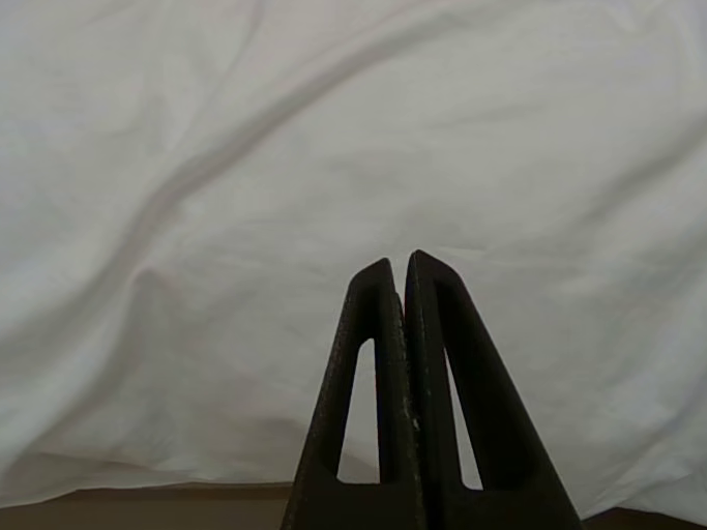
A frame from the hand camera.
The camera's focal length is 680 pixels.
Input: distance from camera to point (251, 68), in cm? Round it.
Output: Point (251, 68) sits about 31 centimetres away.
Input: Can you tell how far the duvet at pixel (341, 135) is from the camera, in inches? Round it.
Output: Looks like 12 inches.
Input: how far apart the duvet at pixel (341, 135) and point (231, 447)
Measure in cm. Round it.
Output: Approximately 18 centimetres.
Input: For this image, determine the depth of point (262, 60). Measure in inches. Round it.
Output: I'd estimate 12 inches.
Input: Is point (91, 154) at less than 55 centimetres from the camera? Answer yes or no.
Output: yes
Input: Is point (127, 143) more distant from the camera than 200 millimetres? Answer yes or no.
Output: yes
